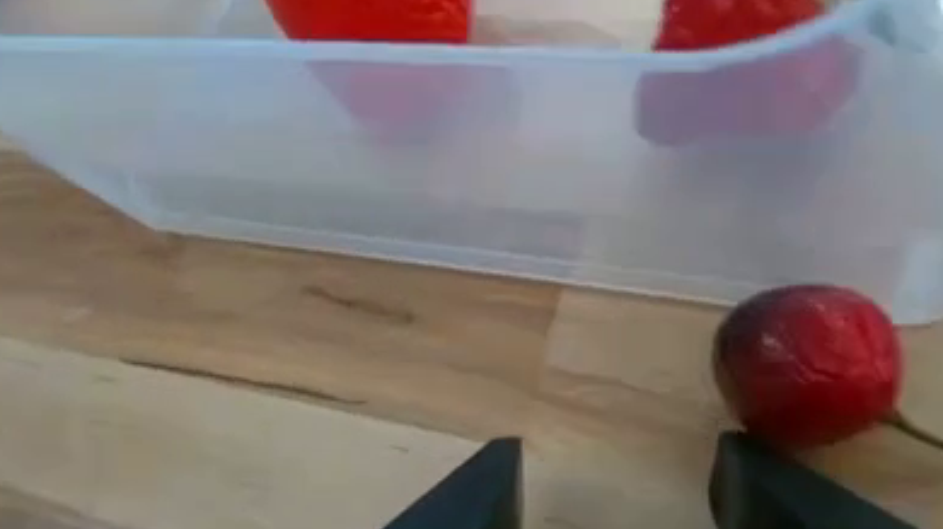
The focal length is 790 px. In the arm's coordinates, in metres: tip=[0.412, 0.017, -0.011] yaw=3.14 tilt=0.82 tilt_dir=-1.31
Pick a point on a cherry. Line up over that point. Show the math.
Cherry: at (811, 363)
Going straight down, the gripper lands at: (647, 490)
Error right in the picture ~ 0.025 m
Error up in the picture ~ 0.010 m
Picture right, in the arm's axes = (cos(yaw), sin(yaw)) = (cos(3.14), sin(3.14)) = (-1.000, 0.002)
Picture up, in the arm's axes = (-sin(yaw), cos(yaw)) = (-0.002, -1.000)
Move = error right * picture right + error up * picture up = 0.025 * (-1.000, 0.002) + 0.010 * (-0.002, -1.000) = (-0.025, -0.010) m
Target = tip + move = (0.412, 0.017) + (-0.025, -0.010) = (0.387, 0.007) m
Length of the move = sqrt((-0.025)**2 + (-0.010)**2) = 0.027 m
Already lined up (within 0.02 m)? 0.027 >= 0.02, so no
